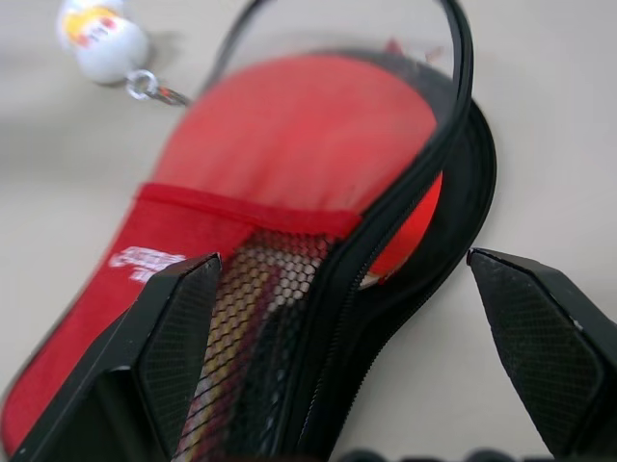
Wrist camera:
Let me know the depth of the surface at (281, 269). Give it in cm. roughly 14.5 centimeters
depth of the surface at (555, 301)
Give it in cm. roughly 6.9 centimeters
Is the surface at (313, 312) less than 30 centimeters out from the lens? yes
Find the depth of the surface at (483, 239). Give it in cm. roughly 18.2 centimeters
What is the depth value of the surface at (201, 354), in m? roughly 0.087 meters
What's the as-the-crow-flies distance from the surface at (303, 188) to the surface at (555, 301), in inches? roughly 4.6 inches
